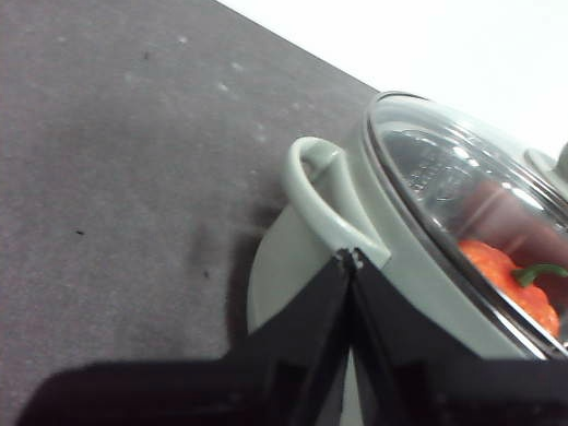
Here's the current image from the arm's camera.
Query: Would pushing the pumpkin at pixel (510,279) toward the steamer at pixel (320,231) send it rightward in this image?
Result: no
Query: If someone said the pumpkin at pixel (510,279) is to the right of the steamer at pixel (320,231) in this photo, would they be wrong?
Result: no
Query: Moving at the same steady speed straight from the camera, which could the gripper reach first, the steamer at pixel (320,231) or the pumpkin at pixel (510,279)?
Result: the steamer
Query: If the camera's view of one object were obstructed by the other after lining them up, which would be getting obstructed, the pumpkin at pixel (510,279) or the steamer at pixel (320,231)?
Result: the pumpkin
